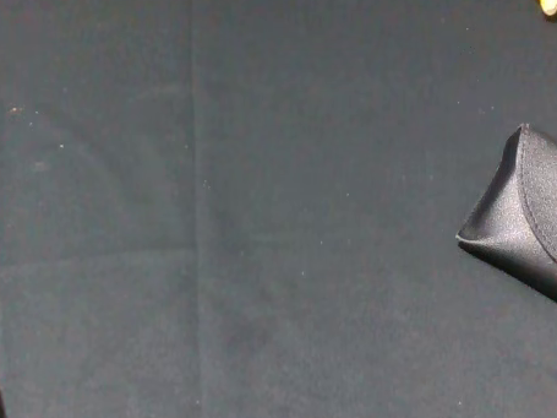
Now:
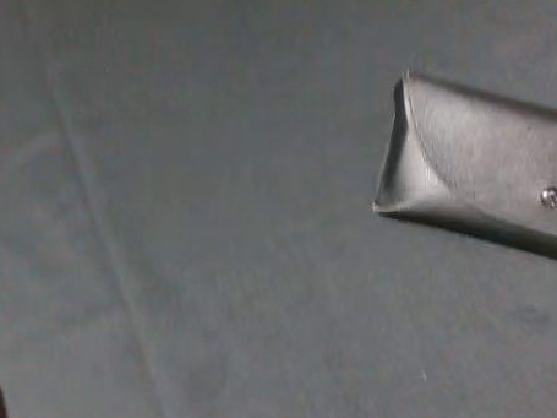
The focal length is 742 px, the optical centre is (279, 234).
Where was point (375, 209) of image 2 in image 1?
[457, 237]
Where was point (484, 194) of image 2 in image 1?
out of view
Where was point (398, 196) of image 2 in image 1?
[483, 233]
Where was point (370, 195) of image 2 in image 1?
[456, 225]
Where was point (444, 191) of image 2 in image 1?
[532, 239]
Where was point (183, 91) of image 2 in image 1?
[309, 86]
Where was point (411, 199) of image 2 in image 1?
[496, 238]
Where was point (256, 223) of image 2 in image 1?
[340, 216]
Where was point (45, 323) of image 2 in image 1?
[117, 238]
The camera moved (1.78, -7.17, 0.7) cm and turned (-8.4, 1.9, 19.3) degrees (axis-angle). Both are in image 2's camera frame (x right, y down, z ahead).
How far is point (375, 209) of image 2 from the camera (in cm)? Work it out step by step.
Match in image 1: (457, 237)
Lens distortion: small
Corrected for the turn = (457, 237) rotated by (8.4, -1.9, -19.3) degrees = (407, 74)
Disparity in y = 74 − 209 = -135 px
Pixels from centre = 74 − 234 = -160 px
Depth = (focal length × move down − pixels from centre × move ahead) / disparity = (742 × (-7.17) − (-160) × 0.7) / (-135) = (-5320.14 − (-112)) / (-135) = -5208.14 / (-135) = 38.6 cm
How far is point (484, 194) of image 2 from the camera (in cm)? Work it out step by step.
Match in image 1: out of view, so can't triangulate
Depth ≈ 36.2 cm
